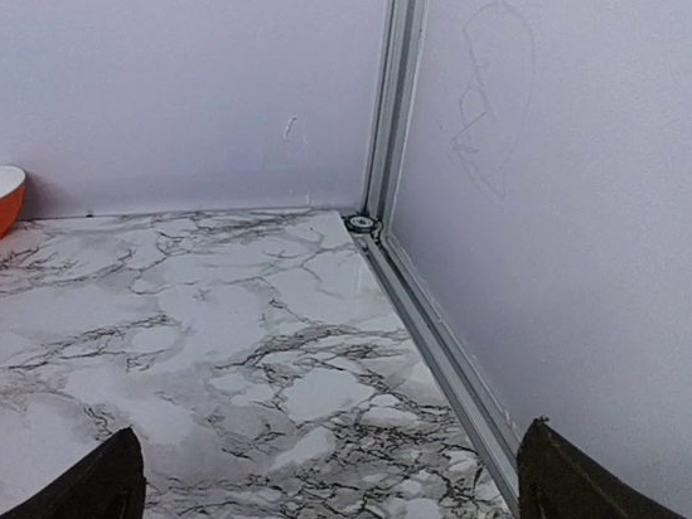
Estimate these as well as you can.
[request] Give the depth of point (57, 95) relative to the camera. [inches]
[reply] About 14.4 inches.
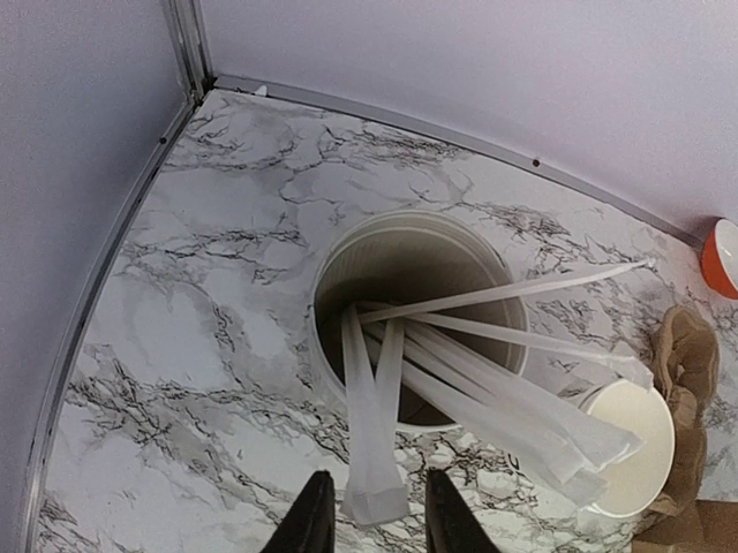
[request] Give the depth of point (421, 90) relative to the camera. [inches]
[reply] About 15.5 inches.
